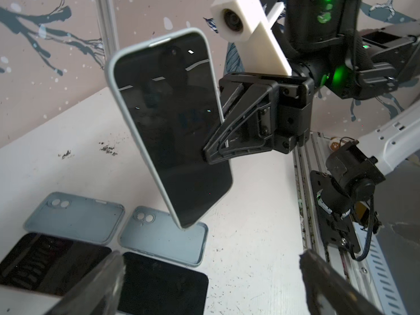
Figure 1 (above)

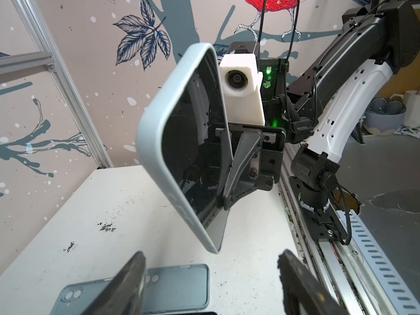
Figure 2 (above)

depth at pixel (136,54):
61.5 centimeters.
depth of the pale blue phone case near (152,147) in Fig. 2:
6.5 centimeters.
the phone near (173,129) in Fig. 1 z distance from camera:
14.0 centimeters.
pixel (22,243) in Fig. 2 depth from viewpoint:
55.1 centimeters.
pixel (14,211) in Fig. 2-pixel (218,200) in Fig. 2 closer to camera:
Pixel (218,200) in Fig. 2.
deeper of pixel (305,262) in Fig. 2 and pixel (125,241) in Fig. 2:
Pixel (125,241) in Fig. 2.
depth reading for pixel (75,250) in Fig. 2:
50.7 centimeters.
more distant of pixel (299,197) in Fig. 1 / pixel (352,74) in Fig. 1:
Pixel (299,197) in Fig. 1.
